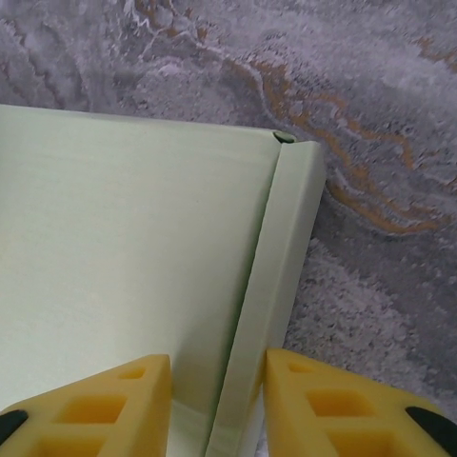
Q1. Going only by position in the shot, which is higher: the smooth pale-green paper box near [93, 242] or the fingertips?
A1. The smooth pale-green paper box near [93, 242] is higher in the shot.

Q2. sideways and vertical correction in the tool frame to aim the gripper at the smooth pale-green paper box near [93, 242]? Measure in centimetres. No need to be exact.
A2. To line the gripper up with the smooth pale-green paper box near [93, 242] in its own frame, it should move 4 cm left and 2 cm up.

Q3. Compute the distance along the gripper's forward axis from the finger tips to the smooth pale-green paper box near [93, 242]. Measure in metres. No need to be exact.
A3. 0.03 m ahead.

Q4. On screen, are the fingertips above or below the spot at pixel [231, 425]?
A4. The fingertips appear above the spot at pixel [231, 425] in the image.

